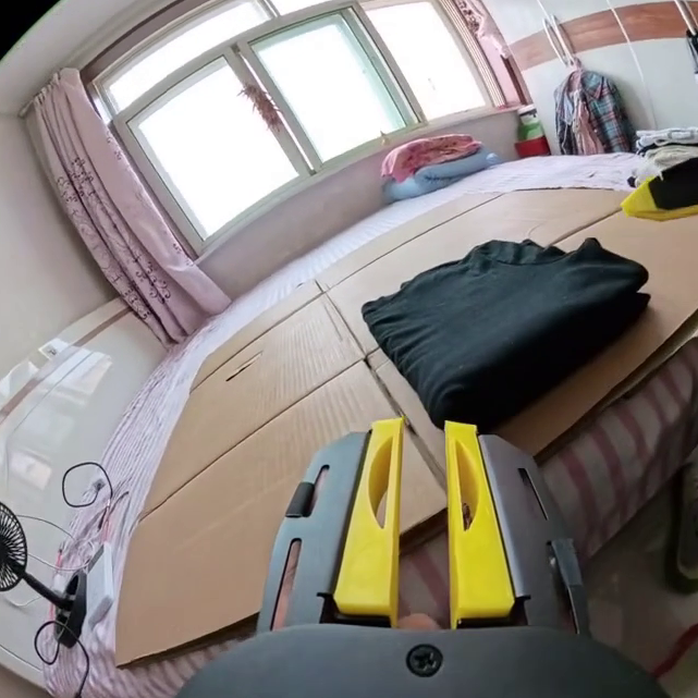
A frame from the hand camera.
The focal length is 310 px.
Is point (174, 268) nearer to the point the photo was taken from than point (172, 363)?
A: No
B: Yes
A

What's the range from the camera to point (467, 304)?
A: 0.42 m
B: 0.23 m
A

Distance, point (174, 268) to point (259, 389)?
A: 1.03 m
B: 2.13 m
B

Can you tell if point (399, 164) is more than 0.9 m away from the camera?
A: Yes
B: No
A

